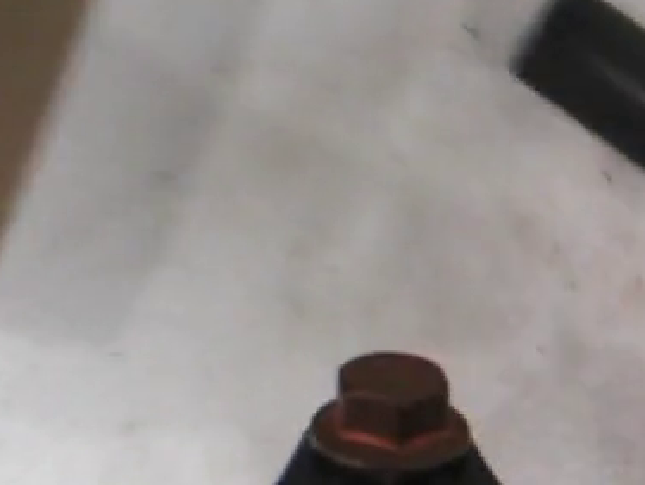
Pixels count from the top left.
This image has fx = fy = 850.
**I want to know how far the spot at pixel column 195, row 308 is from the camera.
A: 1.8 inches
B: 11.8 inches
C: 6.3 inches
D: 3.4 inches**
C

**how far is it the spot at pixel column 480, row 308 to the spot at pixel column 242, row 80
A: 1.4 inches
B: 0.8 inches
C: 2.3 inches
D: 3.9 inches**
C

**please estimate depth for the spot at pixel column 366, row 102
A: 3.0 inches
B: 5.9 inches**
B

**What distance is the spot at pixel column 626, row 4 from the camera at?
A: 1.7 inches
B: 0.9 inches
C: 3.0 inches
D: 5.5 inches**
D

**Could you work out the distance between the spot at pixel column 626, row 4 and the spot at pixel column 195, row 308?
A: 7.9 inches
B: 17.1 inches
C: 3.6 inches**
C

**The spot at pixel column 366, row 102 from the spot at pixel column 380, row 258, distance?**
1.1 inches

